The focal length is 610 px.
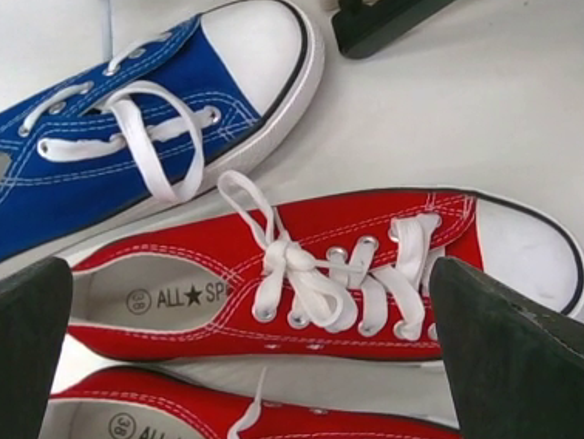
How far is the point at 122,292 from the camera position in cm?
30.7

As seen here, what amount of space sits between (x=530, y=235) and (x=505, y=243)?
12mm

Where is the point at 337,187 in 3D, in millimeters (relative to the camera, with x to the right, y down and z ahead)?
(25, -18, 335)

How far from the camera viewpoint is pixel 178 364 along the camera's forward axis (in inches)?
12.52

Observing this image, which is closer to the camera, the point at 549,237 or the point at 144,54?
the point at 549,237

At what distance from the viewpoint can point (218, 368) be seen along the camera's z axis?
0.315 m

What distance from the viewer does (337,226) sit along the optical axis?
0.287 meters

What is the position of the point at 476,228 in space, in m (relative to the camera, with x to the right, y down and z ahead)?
(0.085, 0.004, 0.284)

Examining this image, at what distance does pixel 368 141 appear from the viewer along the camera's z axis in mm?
340

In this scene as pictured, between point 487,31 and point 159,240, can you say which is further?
point 487,31

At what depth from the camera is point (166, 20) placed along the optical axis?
36.8cm

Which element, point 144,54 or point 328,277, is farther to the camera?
point 144,54

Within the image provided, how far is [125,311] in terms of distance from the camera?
0.308m

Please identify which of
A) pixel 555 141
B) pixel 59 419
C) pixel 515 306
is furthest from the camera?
pixel 555 141

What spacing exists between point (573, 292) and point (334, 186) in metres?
0.129

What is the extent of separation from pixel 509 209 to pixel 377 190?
6.2 centimetres

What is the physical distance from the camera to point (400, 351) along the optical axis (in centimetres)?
27.4

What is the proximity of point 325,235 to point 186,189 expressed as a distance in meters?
0.071

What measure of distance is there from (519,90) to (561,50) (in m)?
0.035

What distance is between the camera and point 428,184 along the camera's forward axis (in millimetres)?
332

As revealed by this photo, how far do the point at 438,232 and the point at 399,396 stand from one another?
8.6 cm

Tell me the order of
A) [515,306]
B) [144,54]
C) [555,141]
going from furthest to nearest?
[555,141], [144,54], [515,306]

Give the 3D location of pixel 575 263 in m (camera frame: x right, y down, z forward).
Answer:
(0.126, 0.019, 0.275)
